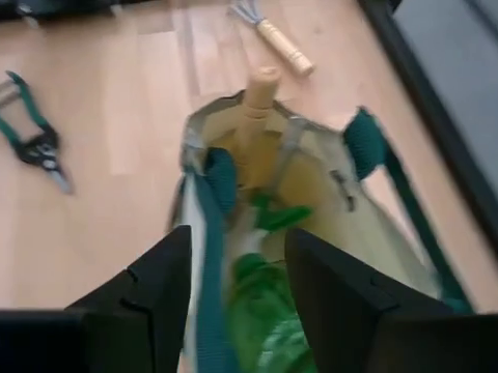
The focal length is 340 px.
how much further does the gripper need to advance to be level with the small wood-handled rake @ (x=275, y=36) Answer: I'd say 13 in.
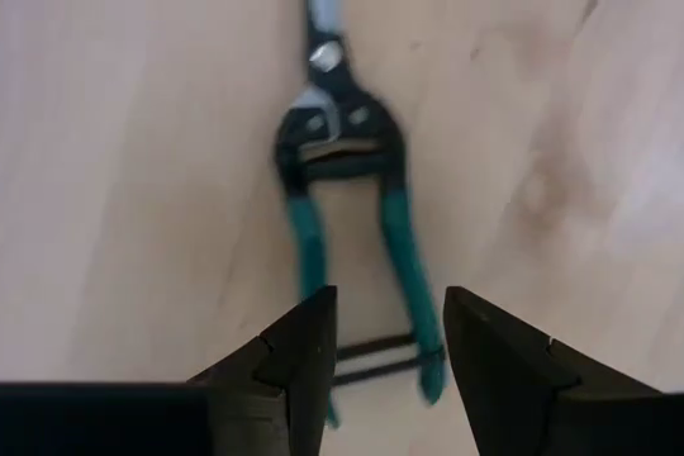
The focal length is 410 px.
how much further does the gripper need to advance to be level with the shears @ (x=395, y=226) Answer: I'd say 2 in.
